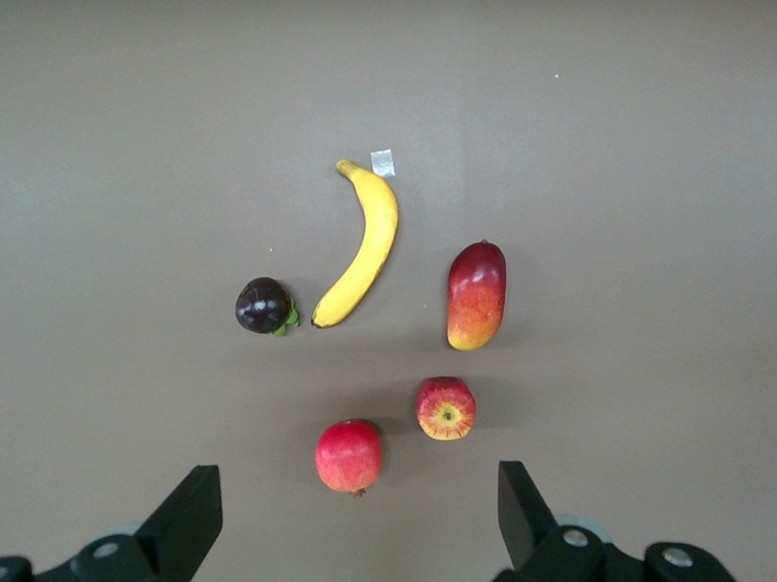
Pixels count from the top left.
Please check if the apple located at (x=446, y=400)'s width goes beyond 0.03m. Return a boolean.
true
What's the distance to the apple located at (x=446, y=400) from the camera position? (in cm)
about 50.7cm
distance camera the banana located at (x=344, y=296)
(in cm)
about 52.4cm
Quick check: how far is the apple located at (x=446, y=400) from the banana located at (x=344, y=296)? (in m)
about 0.159m
